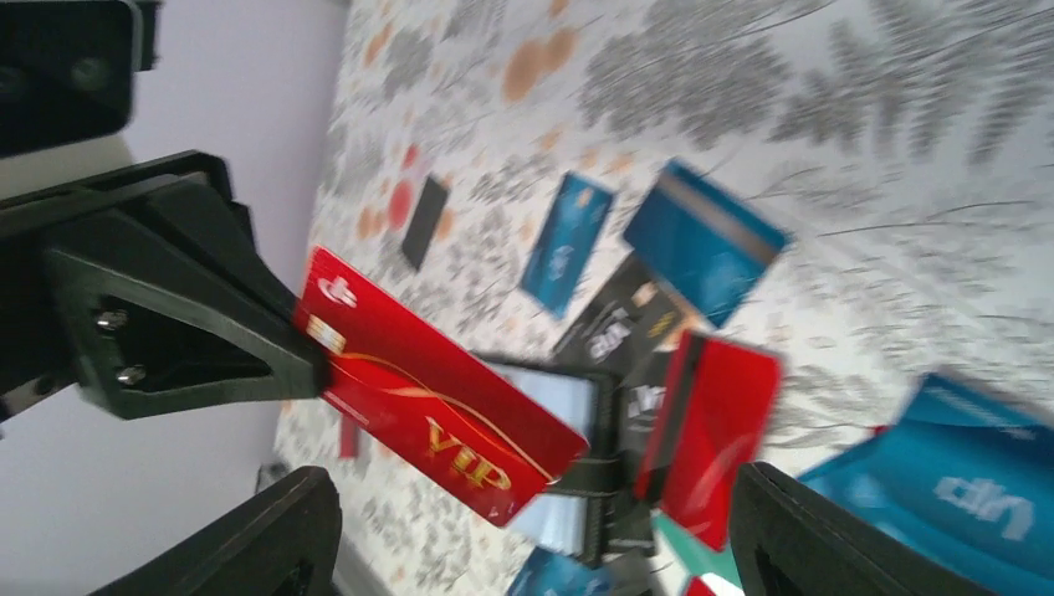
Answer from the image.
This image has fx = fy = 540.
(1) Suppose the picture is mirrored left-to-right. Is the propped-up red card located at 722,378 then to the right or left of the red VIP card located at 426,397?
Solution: left
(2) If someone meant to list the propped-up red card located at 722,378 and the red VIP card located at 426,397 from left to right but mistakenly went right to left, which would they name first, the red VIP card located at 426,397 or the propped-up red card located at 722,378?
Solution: the propped-up red card
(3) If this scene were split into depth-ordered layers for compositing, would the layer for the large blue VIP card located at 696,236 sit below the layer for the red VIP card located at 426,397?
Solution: yes
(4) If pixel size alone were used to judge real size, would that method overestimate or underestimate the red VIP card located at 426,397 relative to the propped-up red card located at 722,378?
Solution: overestimate
